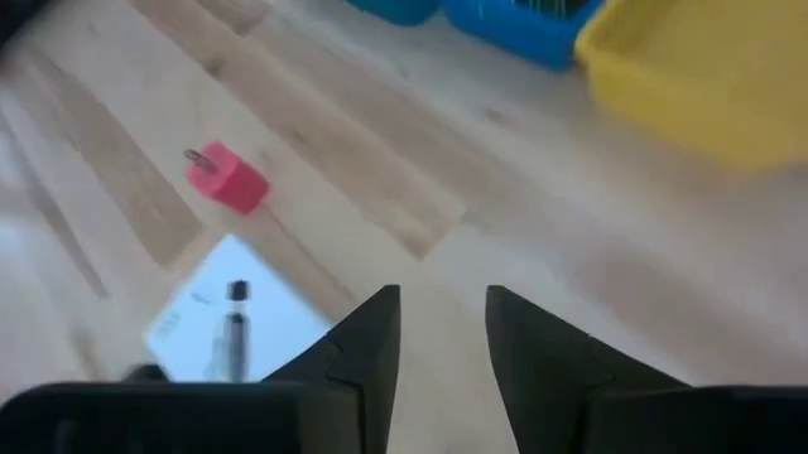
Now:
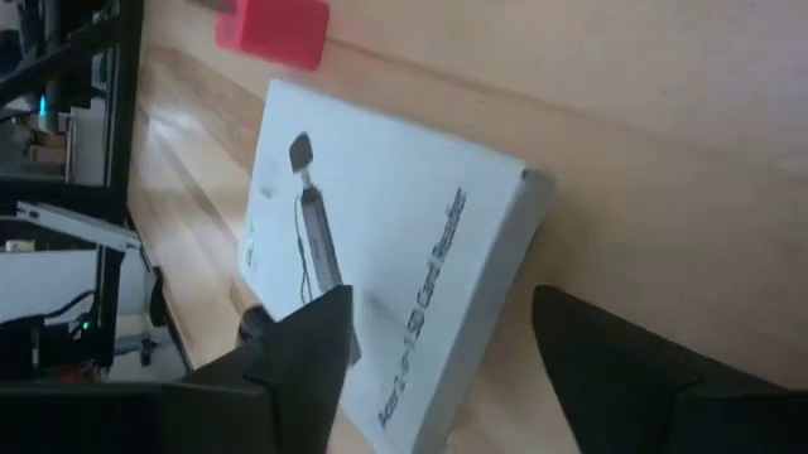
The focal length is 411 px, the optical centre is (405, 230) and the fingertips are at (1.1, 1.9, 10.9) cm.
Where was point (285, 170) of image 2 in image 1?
[218, 292]
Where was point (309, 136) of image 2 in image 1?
[249, 285]
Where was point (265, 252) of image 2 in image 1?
[179, 334]
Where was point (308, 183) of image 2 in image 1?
[240, 310]
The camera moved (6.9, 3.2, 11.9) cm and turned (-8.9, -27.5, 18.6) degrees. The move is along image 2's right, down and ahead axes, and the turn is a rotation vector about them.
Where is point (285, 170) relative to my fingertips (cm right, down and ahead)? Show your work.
Match in image 1: (218, 292)
Lens distortion: small
Without the rotation = (218, 292) rotated by (8.9, 27.5, -18.6) degrees = (441, 246)
Disparity in x = 441 - 285 = 156 px
Pixels from centre = 441 - 405 = 36 px
Depth = (focal length * move right - pixels from centre * move ahead) / disparity = (411 * 6.9 - 36 * 11.9) / 156 = (2835.9 - 428.4) / 156 = 2407.5 / 156 = 15.4 cm
Right of the camera = (x - centre x) * depth / focal length = (285 - 405) * 15.4 / 411 = -4.5 cm
Down from the camera = (y - centre y) * depth / focal length = (170 - 230) * 15.4 / 411 = -2.2 cm
From the fingertips = (right, down, depth) - fingertips = (-4.5, -2.2, 15.4) - (1.1, 1.9, 10.9) = (-5.6, -4.1, 4.5) cm
Between the fingers? no
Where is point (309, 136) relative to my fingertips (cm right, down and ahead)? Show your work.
Match in image 1: (249, 285)
Lens distortion: small
Without the rotation = (249, 285) rotated by (8.9, 27.5, -18.6) degrees = (465, 232)
Disparity in x = 465 - 309 = 156 px
Pixels from centre = 465 - 405 = 60 px
Depth = (focal length * move right - pixels from centre * move ahead) / disparity = (411 * 6.9 - 60 * 11.9) / 156 = (2835.9 - 714) / 156 = 2121.9 / 156 = 13.6 cm
Right of the camera = (x - centre x) * depth / focal length = (309 - 405) * 13.6 / 411 = -3.2 cm
Down from the camera = (y - centre y) * depth / focal length = (136 - 230) * 13.6 / 411 = -3.1 cm
From the fingertips = (right, down, depth) - fingertips = (-3.2, -3.1, 13.6) - (1.1, 1.9, 10.9) = (-4.3, -5.0, 2.7) cm
Between the fingers? no
